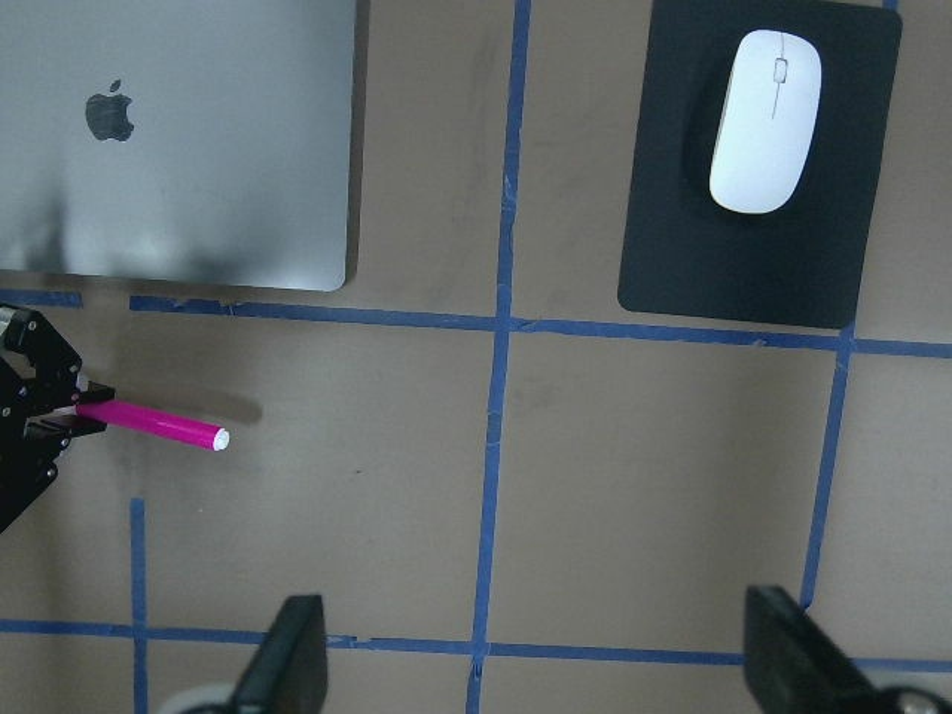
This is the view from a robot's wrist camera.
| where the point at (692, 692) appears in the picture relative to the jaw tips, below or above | below |
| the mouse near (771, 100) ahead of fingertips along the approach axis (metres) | 0.28 |
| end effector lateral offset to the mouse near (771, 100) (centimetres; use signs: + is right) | 17 |
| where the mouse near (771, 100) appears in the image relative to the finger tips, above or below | above |
